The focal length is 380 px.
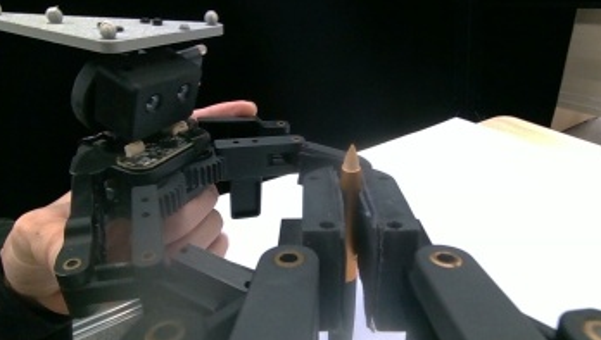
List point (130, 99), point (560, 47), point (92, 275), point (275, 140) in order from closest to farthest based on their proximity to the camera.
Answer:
point (92, 275), point (130, 99), point (275, 140), point (560, 47)

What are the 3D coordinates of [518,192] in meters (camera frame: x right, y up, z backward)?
(0.246, -0.025, -0.412)

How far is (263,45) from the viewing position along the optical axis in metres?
1.038

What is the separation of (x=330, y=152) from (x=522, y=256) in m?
0.240

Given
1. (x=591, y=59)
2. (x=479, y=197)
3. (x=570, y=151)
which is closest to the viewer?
(x=479, y=197)

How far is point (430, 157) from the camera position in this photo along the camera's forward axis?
0.515 m

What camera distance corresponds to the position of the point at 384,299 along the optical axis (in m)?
0.079

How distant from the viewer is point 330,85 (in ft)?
3.846

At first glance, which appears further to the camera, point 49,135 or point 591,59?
point 591,59

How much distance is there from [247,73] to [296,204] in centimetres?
65.9

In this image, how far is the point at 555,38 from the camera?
1.129 m

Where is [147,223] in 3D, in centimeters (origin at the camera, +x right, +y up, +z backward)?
(-5.5, -1.9, -13.7)

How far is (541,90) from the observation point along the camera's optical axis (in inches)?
48.13

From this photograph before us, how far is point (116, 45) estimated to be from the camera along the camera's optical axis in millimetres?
151

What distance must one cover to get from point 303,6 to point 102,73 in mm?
994

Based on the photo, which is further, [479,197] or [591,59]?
[591,59]

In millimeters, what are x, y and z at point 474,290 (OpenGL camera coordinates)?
(28, -19, -59)

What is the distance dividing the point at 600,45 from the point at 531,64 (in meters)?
0.368

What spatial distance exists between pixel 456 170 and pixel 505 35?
3.403 ft

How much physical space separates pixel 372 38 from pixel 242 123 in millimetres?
1074

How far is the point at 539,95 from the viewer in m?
1.232

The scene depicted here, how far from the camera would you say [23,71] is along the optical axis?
78.9cm

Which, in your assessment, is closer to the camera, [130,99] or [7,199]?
[130,99]
